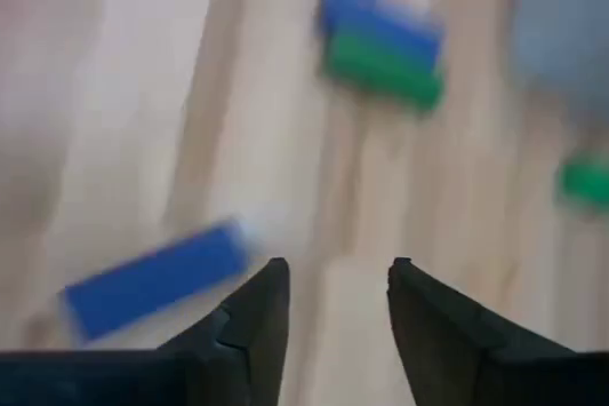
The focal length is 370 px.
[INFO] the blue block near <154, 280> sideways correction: Left: 7.9 centimetres
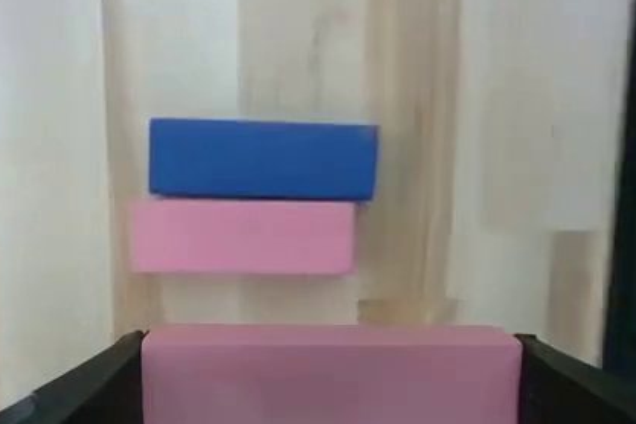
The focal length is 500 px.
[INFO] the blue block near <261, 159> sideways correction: Left: 2.0 centimetres
